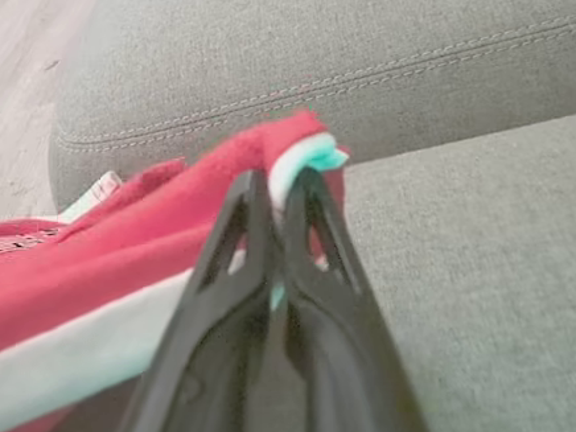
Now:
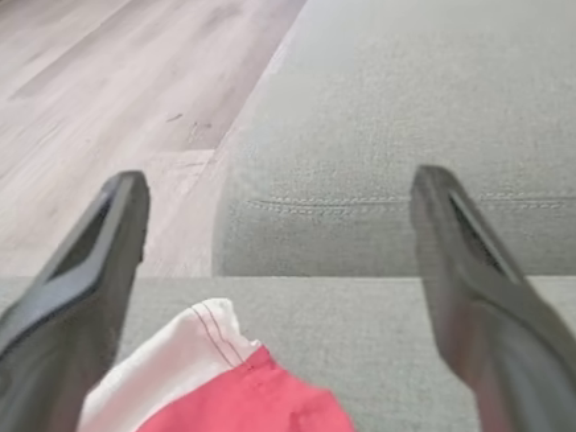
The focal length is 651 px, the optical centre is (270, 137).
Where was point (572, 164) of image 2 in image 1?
[396, 29]
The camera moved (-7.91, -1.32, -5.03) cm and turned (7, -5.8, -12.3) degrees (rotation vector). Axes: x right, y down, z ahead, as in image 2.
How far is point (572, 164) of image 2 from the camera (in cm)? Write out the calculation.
Same point in image 1: (396, 29)
Lens distortion: small
Corrected for the turn = (396, 29) rotated by (-7, 5.8, 12.3) degrees = (476, 144)
Parallax in x = 476 − 572 = -96 px
Pixels from centre = 476 − 270 = 206 px
Depth = (focal length × move right − pixels from centre × move ahead) ÷ parallax = (651 × (-7.91) − 206 × (-5.03)) ÷ (-96) = (-5149.41 − (-1036.18)) ÷ (-96) = -4113.23 ÷ (-96) = 42.8 cm
